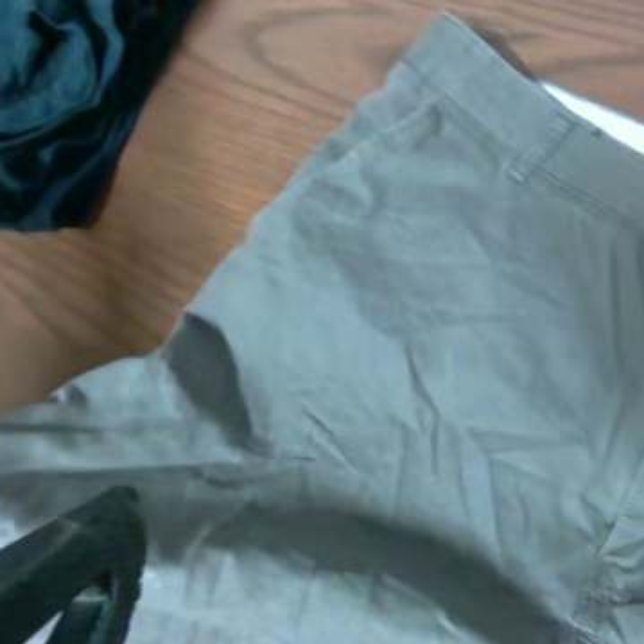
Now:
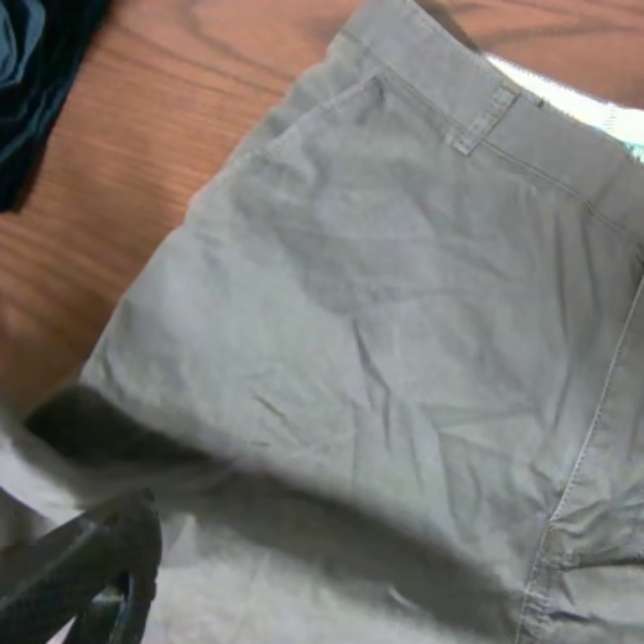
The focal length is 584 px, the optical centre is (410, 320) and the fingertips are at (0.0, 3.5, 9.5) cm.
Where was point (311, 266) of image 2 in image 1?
[366, 288]
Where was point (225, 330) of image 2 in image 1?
[280, 347]
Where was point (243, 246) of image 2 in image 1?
[301, 266]
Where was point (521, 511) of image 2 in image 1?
[570, 542]
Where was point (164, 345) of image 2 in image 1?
[220, 358]
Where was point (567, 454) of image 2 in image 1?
[619, 487]
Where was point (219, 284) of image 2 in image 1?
[277, 302]
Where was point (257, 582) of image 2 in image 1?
[307, 614]
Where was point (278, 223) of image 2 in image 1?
[336, 245]
